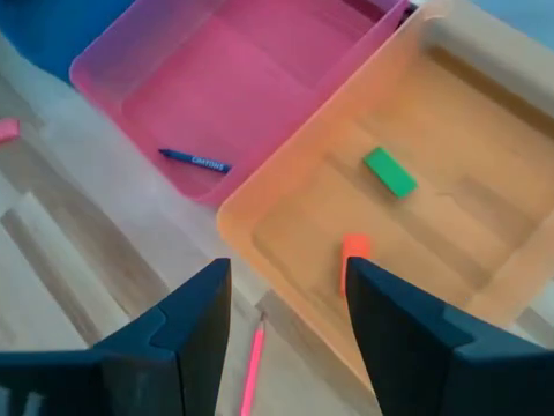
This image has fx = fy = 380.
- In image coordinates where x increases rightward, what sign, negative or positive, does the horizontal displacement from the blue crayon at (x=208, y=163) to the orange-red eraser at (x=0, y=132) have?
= negative
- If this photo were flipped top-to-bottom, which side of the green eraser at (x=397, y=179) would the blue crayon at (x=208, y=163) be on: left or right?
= left
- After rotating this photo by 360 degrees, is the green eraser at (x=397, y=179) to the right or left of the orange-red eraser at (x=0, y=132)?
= right
